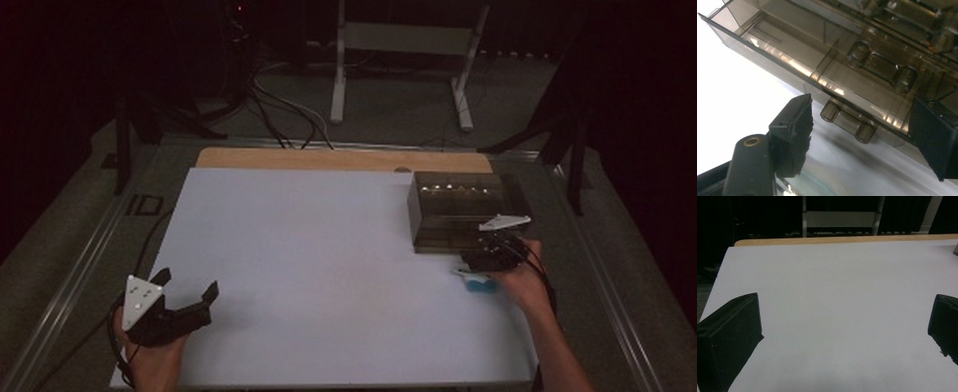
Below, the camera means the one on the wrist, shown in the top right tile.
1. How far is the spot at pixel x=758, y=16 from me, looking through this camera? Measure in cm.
15 cm.
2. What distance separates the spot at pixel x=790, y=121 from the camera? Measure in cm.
7 cm from the camera.
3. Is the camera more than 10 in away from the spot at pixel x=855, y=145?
no
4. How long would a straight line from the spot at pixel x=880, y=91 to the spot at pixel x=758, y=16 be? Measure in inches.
It comes to 5 in.
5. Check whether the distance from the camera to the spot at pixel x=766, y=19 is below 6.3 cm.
no
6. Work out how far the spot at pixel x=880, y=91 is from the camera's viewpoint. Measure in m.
I'd say 0.12 m.
